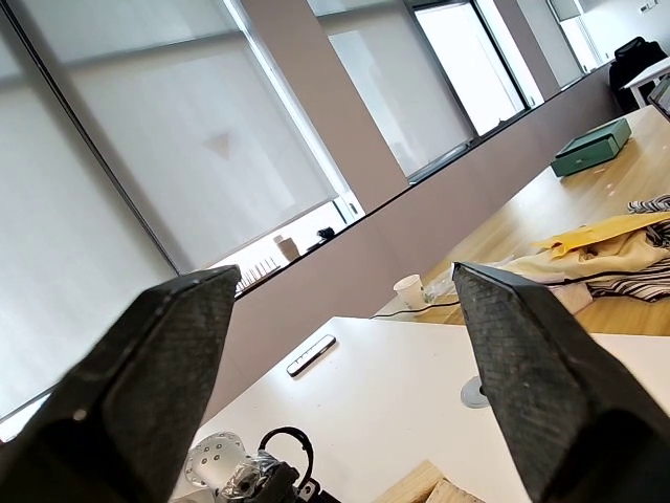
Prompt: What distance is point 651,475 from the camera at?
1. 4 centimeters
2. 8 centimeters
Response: 1.

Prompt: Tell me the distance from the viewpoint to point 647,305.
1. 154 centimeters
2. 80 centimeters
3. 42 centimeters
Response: 3.

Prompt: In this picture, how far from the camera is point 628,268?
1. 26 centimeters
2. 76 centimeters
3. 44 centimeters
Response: 3.

